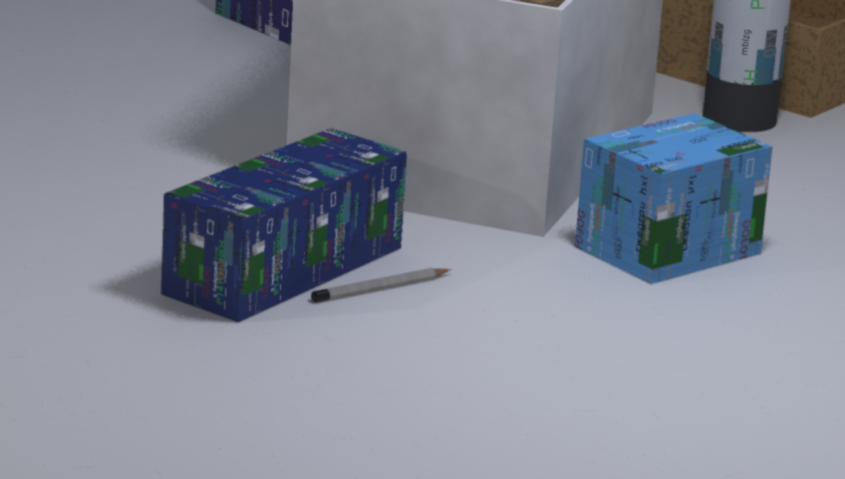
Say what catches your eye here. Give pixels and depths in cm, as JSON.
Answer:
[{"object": "pencil", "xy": [377, 283], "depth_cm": 201.3}]

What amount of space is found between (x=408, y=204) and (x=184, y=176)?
0.566 ft

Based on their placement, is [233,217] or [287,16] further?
[287,16]

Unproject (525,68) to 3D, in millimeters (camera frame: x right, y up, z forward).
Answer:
(73, 120, 2088)

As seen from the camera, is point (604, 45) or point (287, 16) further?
point (287, 16)

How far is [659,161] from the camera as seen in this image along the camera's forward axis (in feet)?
6.72

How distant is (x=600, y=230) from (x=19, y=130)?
0.48 metres

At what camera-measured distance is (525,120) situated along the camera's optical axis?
210.2 centimetres

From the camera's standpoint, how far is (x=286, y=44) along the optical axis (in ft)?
8.21

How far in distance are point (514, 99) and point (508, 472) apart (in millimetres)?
406

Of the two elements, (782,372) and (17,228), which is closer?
(782,372)

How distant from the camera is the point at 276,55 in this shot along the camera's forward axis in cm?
247.2

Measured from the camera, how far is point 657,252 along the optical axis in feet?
6.72

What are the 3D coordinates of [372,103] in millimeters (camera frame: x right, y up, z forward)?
(-36, 98, 2137)

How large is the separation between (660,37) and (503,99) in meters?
0.41

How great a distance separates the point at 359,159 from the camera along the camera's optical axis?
204.2 cm

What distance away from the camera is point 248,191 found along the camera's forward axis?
1973mm

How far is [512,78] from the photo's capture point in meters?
2.09
